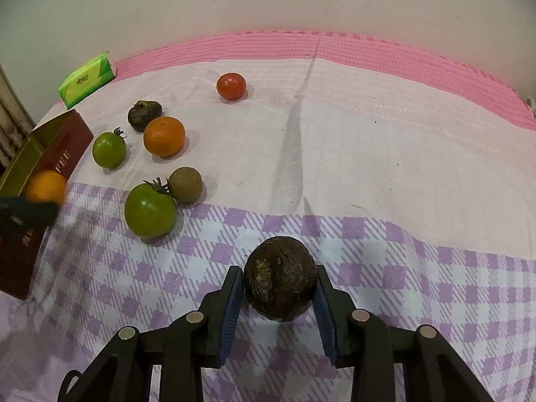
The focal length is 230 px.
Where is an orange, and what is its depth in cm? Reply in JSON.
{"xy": [164, 136], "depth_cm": 16.6}
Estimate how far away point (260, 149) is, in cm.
18.0
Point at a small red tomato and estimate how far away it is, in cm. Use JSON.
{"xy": [231, 85], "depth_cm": 20.5}
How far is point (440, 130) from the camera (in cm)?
18.6
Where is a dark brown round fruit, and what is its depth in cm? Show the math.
Pixel: (279, 273)
Edge pixels: (243, 278), (316, 278)
Size in pixels = 316 - 243 = 73 px
True size ≈ 3.5 cm
Distance from the camera = focal length * true size / size in pixels = 230 * 3.5 / 73 = 11.0 cm
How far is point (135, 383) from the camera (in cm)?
4.7
